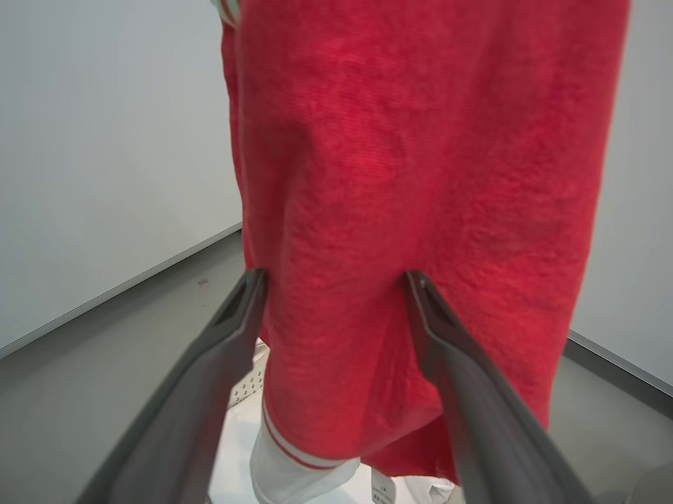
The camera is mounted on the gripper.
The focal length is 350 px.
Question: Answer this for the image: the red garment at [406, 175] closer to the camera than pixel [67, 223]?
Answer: Yes.

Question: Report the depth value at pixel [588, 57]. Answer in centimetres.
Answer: Somewhere near 8.6cm.

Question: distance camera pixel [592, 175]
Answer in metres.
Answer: Maybe 0.097m.

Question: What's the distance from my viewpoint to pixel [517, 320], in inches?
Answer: The depth is 4.4in.

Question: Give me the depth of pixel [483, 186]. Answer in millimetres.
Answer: Around 104mm.

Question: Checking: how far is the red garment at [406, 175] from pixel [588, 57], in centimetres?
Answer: ~5.3cm

